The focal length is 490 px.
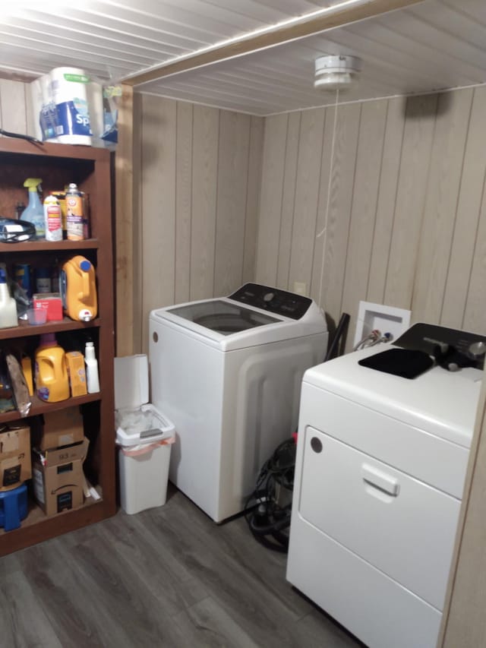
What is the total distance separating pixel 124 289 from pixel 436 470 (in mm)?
1617

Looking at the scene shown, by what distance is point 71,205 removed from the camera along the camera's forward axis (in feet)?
6.29

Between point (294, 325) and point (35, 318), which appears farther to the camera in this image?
point (294, 325)

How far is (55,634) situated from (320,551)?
956 mm

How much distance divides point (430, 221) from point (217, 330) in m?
1.03

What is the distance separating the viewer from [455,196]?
2.00 meters

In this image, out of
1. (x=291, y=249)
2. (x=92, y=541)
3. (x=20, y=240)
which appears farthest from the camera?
(x=291, y=249)

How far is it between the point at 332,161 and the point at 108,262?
1.22m

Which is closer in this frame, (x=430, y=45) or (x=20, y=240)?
(x=430, y=45)

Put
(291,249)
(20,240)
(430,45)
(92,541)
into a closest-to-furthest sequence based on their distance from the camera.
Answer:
(430,45), (20,240), (92,541), (291,249)

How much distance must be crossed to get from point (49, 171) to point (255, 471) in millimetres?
1642

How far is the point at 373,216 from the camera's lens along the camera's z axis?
2.30m

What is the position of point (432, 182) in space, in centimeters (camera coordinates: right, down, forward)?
(80, -60, 206)

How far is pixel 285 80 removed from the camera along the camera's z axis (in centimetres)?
197

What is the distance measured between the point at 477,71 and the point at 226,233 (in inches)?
57.1

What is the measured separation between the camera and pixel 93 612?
1778mm

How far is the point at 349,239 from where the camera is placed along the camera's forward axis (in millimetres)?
2422

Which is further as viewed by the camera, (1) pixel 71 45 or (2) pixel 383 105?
(2) pixel 383 105

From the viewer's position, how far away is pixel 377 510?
1.52 metres

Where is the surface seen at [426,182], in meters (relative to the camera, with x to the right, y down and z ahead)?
(0.78, -0.60, 2.08)

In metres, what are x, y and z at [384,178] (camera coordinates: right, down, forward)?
(0.65, -0.67, 2.24)

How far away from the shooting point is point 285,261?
2785mm

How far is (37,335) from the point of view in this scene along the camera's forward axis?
2.18m
